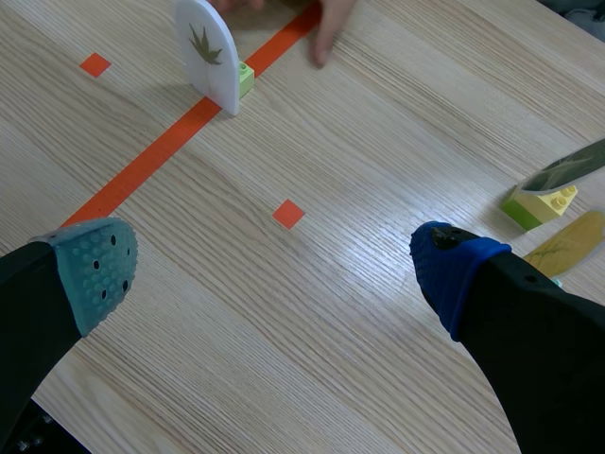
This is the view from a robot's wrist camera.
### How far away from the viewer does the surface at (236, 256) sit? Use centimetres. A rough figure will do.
The estimated depth of the surface at (236, 256) from the camera is 29 centimetres.

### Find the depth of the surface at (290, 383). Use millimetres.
The z-distance from the camera to the surface at (290, 383) is 270 millimetres.

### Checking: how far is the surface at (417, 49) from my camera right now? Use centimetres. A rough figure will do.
The z-distance from the camera to the surface at (417, 49) is 40 centimetres.

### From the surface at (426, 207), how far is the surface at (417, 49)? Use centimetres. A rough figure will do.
A string stretched from the surface at (426, 207) to the surface at (417, 49) would measure 19 centimetres.

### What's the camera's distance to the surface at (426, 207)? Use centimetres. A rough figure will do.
The surface at (426, 207) lies at roughly 34 centimetres from the camera.

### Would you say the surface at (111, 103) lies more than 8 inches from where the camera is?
yes

